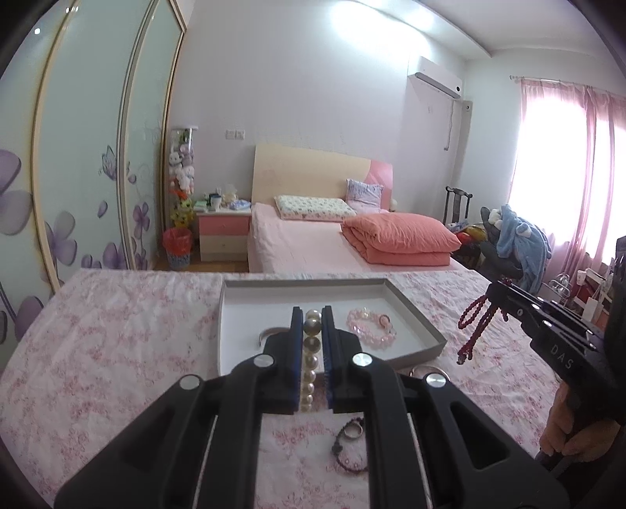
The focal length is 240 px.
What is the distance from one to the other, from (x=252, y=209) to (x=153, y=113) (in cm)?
123.9

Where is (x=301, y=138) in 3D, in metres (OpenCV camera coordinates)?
(-0.099, -1.127, 2.127)

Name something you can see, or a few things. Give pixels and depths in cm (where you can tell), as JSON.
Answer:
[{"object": "metal cuff", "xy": [273, 329]}, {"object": "grey tray", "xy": [415, 313], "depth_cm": 39.5}, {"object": "white pearl bracelet", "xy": [311, 354]}, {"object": "pink floral tablecloth", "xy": [117, 333], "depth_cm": 26.3}, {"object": "pink bead bracelet", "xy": [370, 328]}, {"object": "dark bracelet", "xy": [350, 446]}]

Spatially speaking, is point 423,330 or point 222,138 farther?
point 222,138

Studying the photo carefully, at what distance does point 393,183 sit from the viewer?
8.243ft

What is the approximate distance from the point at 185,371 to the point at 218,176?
7.009 feet

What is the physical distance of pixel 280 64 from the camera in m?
1.738

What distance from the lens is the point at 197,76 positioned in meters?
1.565

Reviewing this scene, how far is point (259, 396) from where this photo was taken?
0.214ft

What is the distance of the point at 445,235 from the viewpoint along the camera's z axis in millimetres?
1416

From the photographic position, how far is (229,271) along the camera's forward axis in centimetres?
189.9

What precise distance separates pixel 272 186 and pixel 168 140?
110.0 centimetres

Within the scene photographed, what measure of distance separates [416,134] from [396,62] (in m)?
0.939

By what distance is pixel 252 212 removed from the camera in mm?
1965

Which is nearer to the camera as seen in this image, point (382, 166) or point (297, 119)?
point (297, 119)

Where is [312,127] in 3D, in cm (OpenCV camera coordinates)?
(0.3, -124.3, 210.6)

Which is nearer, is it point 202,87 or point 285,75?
point 202,87

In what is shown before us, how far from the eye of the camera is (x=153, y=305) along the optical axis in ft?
1.123
